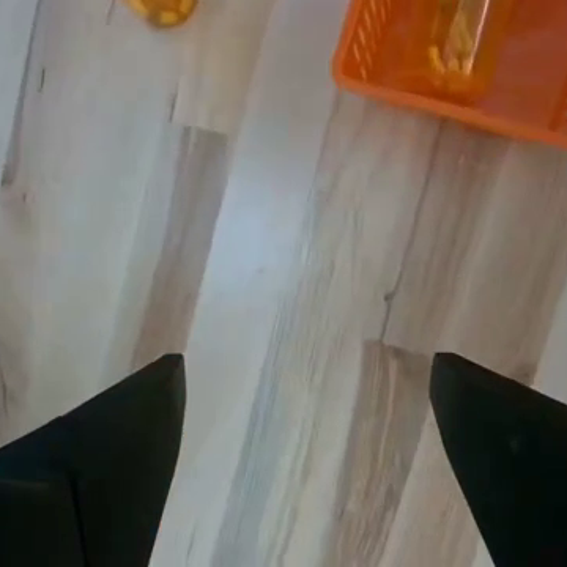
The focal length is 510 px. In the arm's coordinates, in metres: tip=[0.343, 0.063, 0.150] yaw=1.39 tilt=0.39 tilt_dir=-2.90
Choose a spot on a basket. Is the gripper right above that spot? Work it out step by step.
Basket: pixel (500, 63)
Where the gripper would land: (337, 325)
Gap right in the picture ≈ 0.078 m
Gap up in the picture ≈ 0.126 m
Picture right, in the arm's axes = (cos(yaw), sin(yaw)) = (cos(1.39), sin(1.39)) = (0.180, 0.984)
Picture up, in the arm's axes = (-sin(yaw), cos(yaw)) = (-0.984, 0.180)
Move = gap right * picture right + gap up * picture up = 0.078 * (0.180, 0.984) + 0.126 * (-0.984, 0.180) = (-0.110, 0.099) m
Target = tip + move = (0.343, 0.063) + (-0.110, 0.099) = (0.233, 0.162) m
Distance to move = sqrt((-0.110)^2 + 0.099^2) = 0.148 m
Lined up (within 0.02 m)? 0.148 >= 0.02, so no
